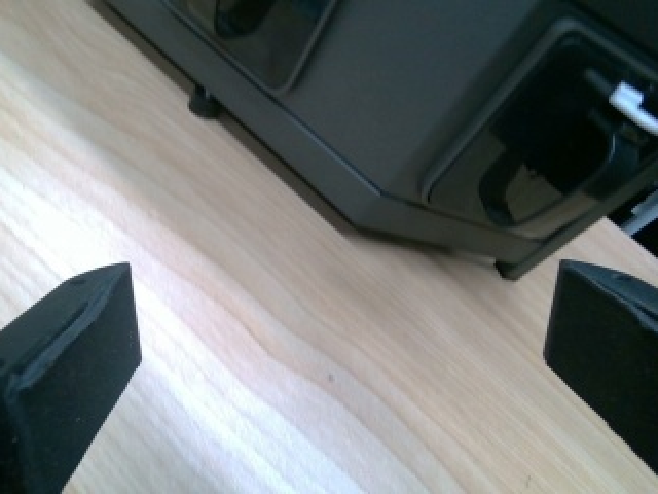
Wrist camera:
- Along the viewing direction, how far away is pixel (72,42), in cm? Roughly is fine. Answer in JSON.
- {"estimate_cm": 23}
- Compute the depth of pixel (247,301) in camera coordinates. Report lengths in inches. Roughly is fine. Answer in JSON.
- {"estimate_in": 7}
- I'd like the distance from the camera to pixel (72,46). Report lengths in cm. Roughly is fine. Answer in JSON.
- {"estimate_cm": 23}
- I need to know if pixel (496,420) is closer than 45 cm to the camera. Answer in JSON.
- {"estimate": true}
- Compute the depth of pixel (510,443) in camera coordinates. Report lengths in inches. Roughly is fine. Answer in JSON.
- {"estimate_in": 8}
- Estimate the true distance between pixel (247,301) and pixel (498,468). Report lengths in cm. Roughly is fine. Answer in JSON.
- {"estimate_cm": 12}
